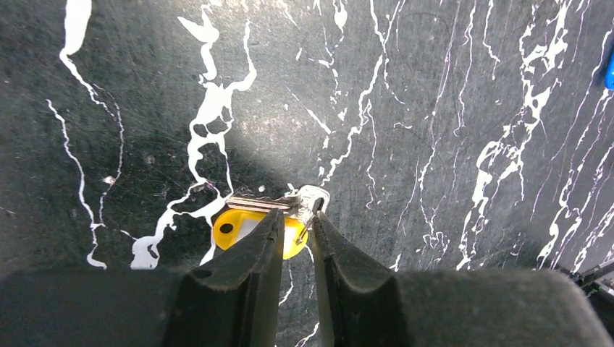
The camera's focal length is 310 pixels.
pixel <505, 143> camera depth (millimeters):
218
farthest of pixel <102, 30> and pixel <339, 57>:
pixel <339, 57>
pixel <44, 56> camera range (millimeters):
94
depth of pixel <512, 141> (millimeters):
221
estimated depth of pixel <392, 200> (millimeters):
190
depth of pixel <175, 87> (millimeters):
113
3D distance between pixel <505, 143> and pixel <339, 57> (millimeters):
153
